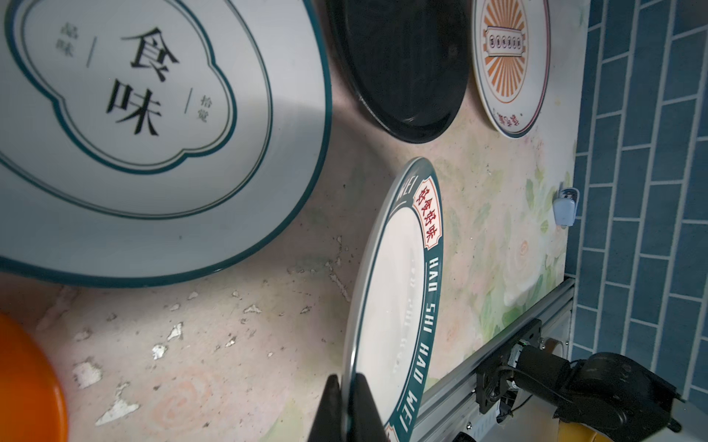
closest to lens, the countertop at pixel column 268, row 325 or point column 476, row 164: countertop at pixel column 268, row 325
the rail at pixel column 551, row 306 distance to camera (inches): 19.5
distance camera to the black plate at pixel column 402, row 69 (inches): 7.7
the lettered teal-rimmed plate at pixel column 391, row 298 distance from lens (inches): 6.3
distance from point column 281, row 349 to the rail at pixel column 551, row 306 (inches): 22.2
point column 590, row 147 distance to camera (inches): 20.3
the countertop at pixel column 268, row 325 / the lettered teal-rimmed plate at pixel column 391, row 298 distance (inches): 3.3
